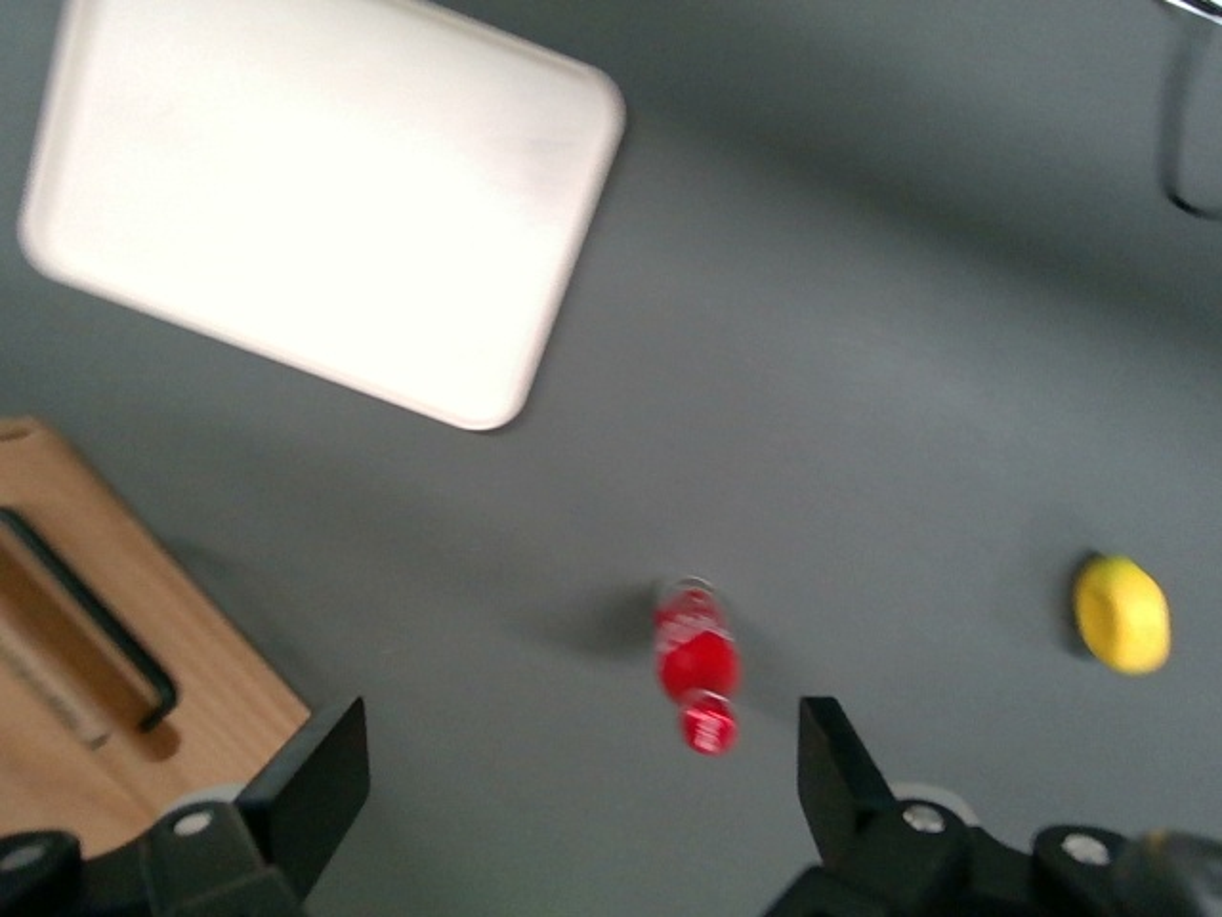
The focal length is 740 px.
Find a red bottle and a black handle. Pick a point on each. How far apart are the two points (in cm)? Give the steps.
Red bottle: at (694, 644), depth ≈ 45.9 cm
Black handle: at (125, 640), depth ≈ 45.5 cm
Offset in the image plane ≈ 35.6 cm
Depth offset = 45.9 − 45.5 = 0.4 cm
Straight-line distance = √(offset in the image plane² + depth offset²) = √(35.6² + 0.4²) = 35.6 cm
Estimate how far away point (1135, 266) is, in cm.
53.4
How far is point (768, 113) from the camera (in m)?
0.52
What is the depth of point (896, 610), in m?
0.58
